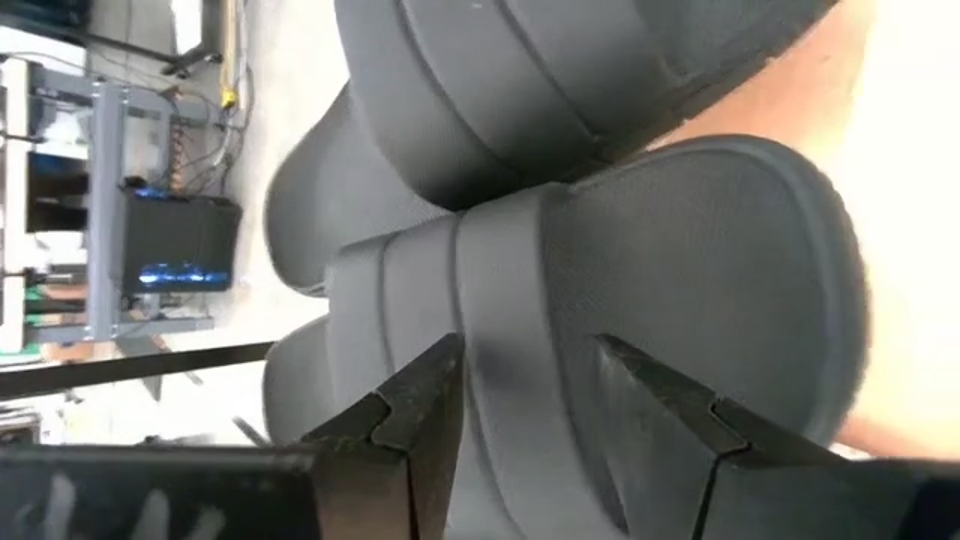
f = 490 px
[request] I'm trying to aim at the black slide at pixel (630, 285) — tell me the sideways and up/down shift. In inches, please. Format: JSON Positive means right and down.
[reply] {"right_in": 0.9, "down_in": -0.6}
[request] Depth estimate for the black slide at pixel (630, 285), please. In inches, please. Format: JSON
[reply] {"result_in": 4.4}
